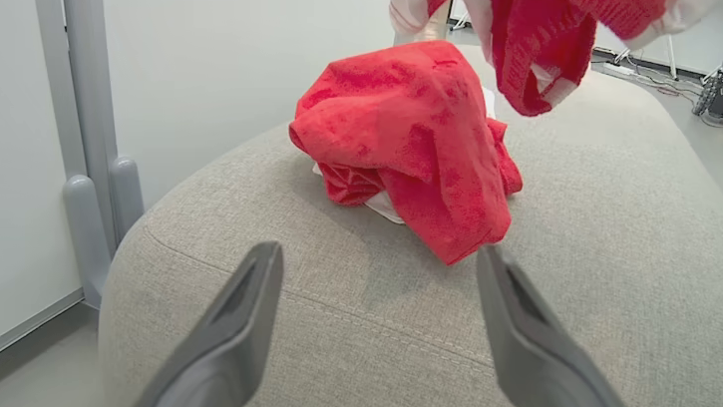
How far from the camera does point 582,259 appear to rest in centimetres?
34.0

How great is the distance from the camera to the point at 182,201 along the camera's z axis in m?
0.381

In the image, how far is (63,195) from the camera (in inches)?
22.65

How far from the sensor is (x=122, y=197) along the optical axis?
0.648 metres

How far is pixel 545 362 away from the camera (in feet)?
0.251

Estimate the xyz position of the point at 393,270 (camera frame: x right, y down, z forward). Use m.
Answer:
(0.021, 0.045, 0.321)

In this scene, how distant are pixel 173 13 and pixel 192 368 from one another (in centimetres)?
67.3

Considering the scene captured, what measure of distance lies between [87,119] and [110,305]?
307 mm

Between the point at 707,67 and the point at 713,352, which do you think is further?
the point at 707,67

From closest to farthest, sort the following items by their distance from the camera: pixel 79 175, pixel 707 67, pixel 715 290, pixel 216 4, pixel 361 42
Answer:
1. pixel 715 290
2. pixel 79 175
3. pixel 216 4
4. pixel 361 42
5. pixel 707 67

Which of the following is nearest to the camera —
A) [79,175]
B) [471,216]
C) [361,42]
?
[471,216]

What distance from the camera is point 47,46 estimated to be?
0.513m

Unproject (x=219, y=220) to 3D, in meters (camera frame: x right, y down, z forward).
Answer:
(-0.102, 0.013, 0.356)

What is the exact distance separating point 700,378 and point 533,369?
26.7 centimetres

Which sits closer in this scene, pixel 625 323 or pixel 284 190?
pixel 625 323

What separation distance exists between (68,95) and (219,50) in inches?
10.07

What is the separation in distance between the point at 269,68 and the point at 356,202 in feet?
1.956

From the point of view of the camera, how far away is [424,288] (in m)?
0.310

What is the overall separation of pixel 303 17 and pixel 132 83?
15.94 inches

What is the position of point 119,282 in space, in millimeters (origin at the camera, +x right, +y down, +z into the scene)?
(-180, 59, 361)

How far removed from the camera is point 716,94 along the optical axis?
225.7cm

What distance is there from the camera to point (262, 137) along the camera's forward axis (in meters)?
0.499

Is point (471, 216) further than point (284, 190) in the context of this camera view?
No
